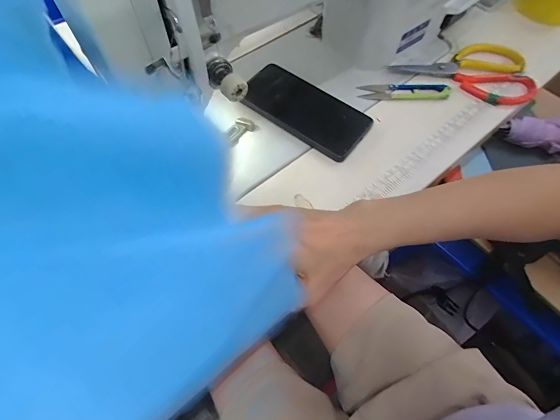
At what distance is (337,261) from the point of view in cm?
27.0

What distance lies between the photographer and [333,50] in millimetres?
457

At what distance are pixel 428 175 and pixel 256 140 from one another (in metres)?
0.205

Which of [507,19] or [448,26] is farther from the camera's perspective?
[507,19]

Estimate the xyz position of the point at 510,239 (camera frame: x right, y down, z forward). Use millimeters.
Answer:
(212, 27, 307)

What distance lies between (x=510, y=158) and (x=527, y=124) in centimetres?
7.6

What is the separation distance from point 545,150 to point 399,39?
47.3cm

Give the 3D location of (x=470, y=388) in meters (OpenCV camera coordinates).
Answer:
(0.241, 0.226, 0.421)

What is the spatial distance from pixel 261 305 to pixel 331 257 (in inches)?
2.76

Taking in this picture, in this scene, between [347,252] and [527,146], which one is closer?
[347,252]

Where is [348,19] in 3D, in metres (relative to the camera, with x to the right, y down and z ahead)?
(0.082, -0.229, 0.401)

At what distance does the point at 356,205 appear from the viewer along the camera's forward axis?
0.970ft

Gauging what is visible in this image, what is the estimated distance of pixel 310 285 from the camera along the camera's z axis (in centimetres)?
26.6

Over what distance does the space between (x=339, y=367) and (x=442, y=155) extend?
1.083 ft

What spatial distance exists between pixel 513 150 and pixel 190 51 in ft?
2.344

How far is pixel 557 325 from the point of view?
21.48 inches

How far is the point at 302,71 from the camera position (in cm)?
52.0

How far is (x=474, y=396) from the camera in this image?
0.416 meters

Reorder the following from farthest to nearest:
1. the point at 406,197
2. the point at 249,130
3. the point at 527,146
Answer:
the point at 527,146 → the point at 249,130 → the point at 406,197

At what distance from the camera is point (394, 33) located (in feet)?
1.381

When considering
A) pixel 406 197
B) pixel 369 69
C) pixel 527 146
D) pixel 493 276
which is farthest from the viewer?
pixel 527 146

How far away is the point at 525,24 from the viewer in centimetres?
57.7
